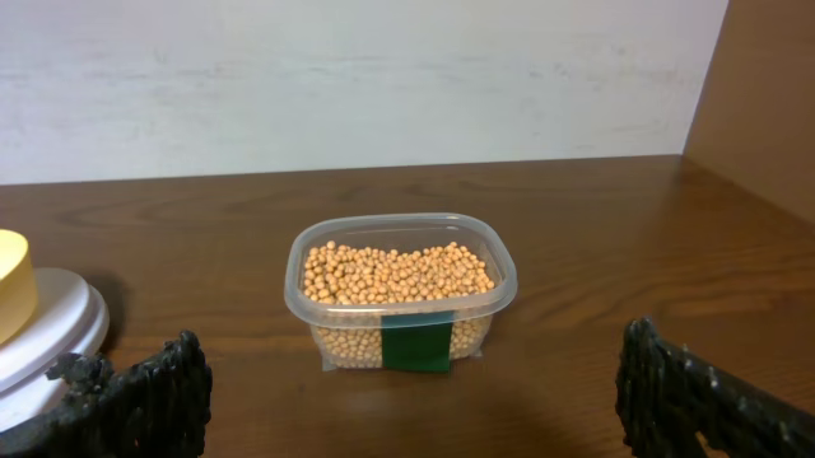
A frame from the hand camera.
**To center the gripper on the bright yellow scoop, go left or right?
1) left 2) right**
1

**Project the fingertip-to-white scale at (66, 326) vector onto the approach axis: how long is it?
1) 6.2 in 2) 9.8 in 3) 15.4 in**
1

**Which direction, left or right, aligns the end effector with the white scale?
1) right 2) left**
2

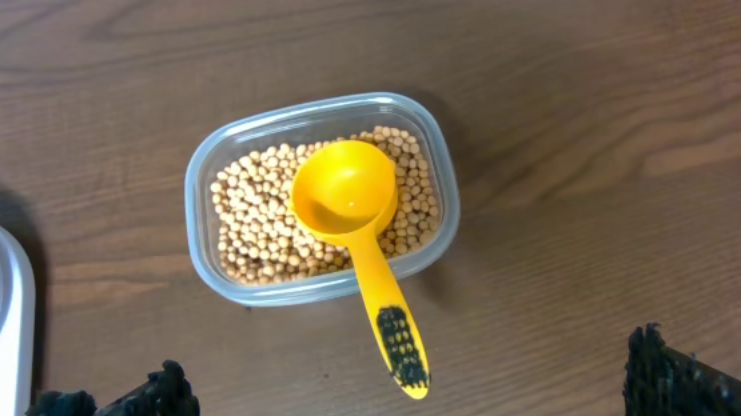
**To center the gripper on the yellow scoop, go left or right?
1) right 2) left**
2

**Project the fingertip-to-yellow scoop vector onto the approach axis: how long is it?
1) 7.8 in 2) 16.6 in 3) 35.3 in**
1

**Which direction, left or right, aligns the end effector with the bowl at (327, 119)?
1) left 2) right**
1

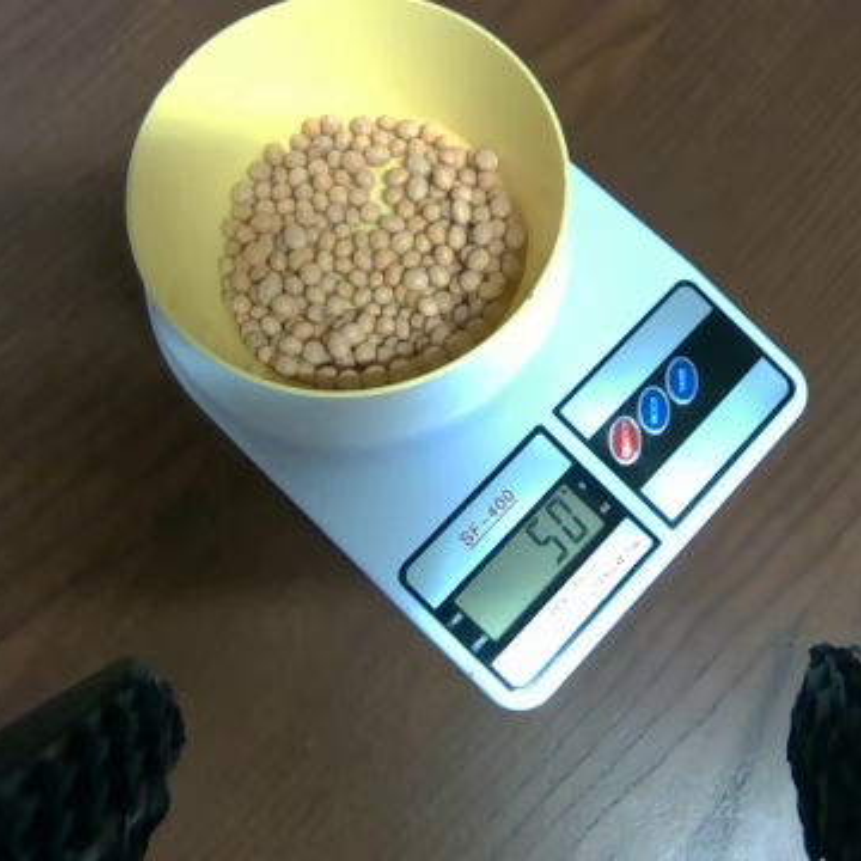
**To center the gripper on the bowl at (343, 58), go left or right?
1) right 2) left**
2

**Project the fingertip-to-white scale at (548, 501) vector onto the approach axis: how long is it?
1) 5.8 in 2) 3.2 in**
1

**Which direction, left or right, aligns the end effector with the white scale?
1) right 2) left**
1

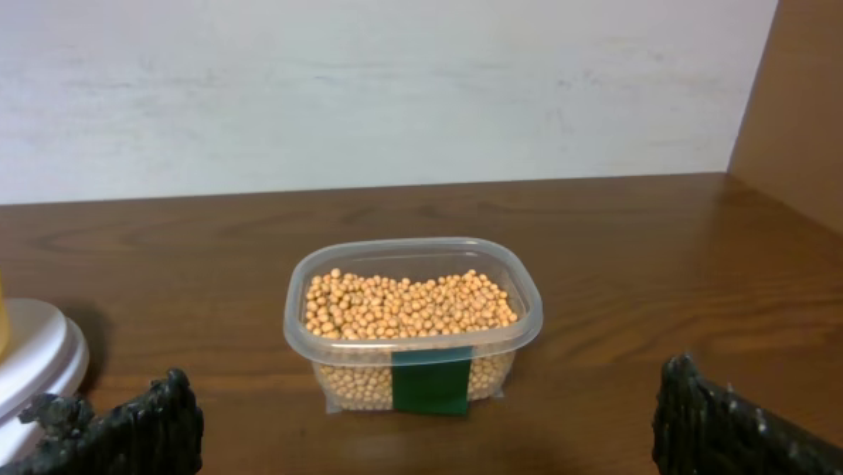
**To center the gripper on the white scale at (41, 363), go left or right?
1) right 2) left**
2

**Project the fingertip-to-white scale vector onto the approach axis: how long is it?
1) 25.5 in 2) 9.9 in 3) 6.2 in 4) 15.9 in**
3

